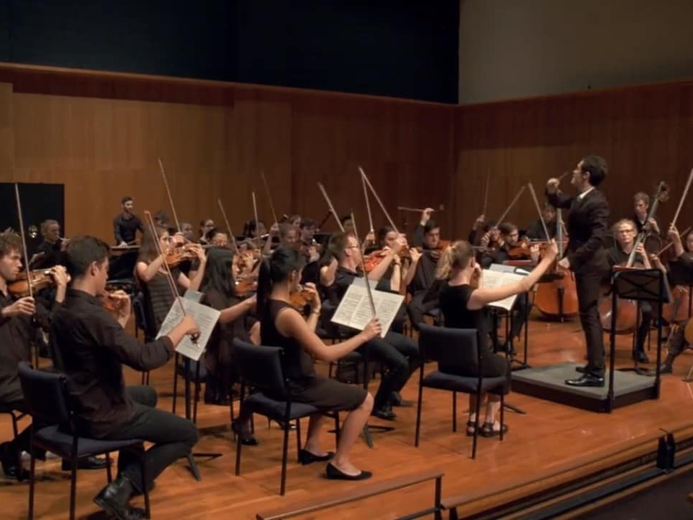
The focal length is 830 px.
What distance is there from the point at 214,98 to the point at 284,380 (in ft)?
34.1

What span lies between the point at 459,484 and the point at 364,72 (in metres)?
11.8

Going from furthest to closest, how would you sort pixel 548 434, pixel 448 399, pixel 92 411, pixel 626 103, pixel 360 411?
pixel 626 103 → pixel 448 399 → pixel 548 434 → pixel 360 411 → pixel 92 411

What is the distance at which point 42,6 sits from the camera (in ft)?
39.7

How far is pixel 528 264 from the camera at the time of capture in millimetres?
7980

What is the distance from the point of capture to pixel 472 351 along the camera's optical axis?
483 centimetres

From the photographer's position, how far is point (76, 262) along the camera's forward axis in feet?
12.1

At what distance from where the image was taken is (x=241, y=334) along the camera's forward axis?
570 centimetres

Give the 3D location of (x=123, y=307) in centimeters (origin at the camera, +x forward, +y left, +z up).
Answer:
(443, 119, -25)

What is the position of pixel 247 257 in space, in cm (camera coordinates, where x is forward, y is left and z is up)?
(700, 83, 2)

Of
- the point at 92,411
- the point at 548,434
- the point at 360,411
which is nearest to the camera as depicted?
the point at 92,411

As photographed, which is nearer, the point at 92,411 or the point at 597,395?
the point at 92,411

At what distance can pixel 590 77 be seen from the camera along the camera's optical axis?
48.0 ft

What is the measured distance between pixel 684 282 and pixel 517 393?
1.75 metres

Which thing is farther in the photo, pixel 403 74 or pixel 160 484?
pixel 403 74

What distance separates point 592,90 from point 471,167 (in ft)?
10.5

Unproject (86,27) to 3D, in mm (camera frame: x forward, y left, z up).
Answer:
(12477, 3897, 3486)

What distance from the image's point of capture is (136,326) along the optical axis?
22.6 ft

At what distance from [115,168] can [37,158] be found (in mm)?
1200

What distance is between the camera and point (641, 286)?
5.86 m

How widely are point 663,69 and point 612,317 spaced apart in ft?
30.3

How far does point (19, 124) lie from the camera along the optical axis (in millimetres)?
12371

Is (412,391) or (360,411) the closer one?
(360,411)
